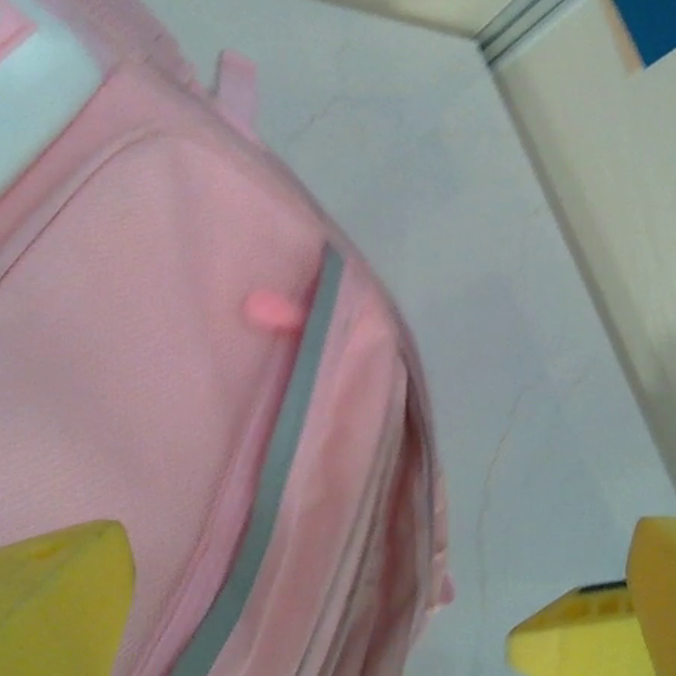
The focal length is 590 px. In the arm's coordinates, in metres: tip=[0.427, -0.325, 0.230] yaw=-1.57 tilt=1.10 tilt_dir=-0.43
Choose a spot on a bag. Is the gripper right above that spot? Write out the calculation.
Bag: pixel (143, 339)
Going straight down, the gripper lands at: (59, 609)
Error right in the image ~ -0.012 m, after correcting for the viewing angle (in raw pixels, the point is right of the landing spot)
Error up in the image ~ 0.083 m
Image right, in the arm's axes = (cos(yaw), sin(yaw)) = (cos(-1.57), sin(-1.57)) = (0.001, -1.000)
Image up, in the arm's axes = (-sin(yaw), cos(yaw)) = (1.000, 0.001)
Move = error right * image right + error up * image up = -0.012 * (0.001, -1.000) + 0.083 * (1.000, 0.001) = (0.083, 0.012) m
Goal = tip + move = (0.427, -0.325) + (0.083, 0.012) = (0.510, -0.313) m
Length of the move = sqrt(0.083**2 + 0.012**2) = 0.084 m
Lined up (within 0.02 m)? 0.084 >= 0.02, so no
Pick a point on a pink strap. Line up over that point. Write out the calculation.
Pink strap: pixel (236, 88)
Going straight down, the gripper lands at: (59, 609)
Error right in the image ~ 0.032 m
Error up in the image ~ 0.317 m
Image right, in the arm's axes = (cos(yaw), sin(yaw)) = (cos(-1.57), sin(-1.57)) = (0.001, -1.000)
Image up, in the arm's axes = (-sin(yaw), cos(yaw)) = (1.000, 0.001)
Move = error right * image right + error up * image up = 0.032 * (0.001, -1.000) + 0.317 * (1.000, 0.001) = (0.317, -0.032) m
Goal = tip + move = (0.427, -0.325) + (0.317, -0.032) = (0.744, -0.357) m
Length of the move = sqrt(0.317**2 + (-0.032)**2) = 0.319 m
Already lined up (within 0.02 m)? 0.319 >= 0.02, so no
